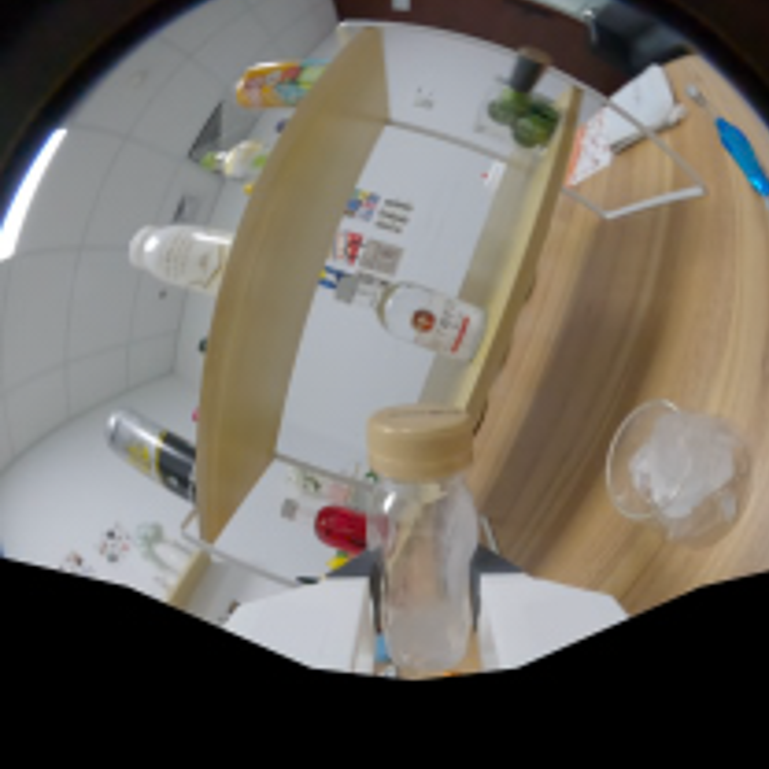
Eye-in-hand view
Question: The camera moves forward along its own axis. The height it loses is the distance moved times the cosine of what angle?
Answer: 90°

